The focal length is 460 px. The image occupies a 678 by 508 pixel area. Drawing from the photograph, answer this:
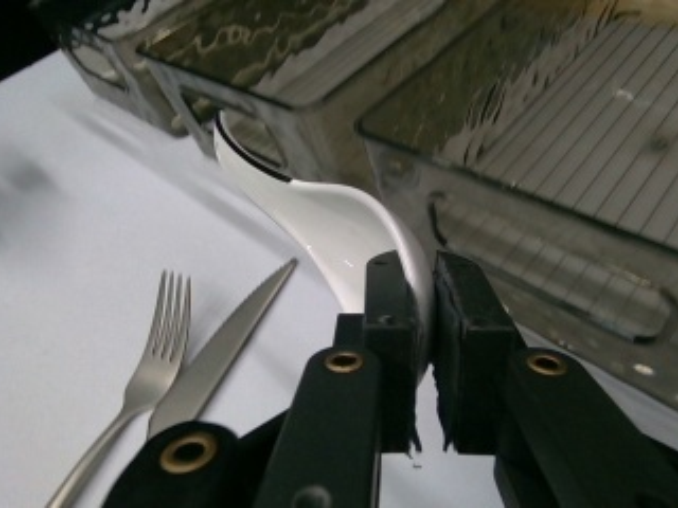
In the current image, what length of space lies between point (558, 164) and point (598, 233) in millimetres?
130

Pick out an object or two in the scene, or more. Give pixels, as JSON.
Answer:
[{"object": "soup spoon", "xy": [331, 216]}]

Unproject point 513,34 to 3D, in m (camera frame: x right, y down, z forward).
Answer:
(0.087, -0.109, 0.222)

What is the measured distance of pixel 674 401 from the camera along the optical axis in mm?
144

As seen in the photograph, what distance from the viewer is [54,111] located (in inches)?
17.16

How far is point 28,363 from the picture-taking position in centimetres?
24.8

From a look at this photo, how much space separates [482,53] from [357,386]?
19.3 cm

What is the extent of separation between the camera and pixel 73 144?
0.39 meters

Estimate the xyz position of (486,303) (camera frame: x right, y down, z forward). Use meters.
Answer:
(0.026, 0.009, 0.080)

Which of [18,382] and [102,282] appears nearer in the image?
[18,382]

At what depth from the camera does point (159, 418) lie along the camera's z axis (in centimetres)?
20.3

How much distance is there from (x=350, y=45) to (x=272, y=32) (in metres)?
0.06

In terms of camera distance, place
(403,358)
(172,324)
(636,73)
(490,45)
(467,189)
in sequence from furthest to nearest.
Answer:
(636,73) → (172,324) → (490,45) → (467,189) → (403,358)

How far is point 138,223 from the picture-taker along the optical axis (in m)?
0.30

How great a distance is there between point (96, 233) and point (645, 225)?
309mm

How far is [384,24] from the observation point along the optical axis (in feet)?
1.24

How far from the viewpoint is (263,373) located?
0.20 metres

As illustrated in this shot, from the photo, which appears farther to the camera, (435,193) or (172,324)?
(172,324)
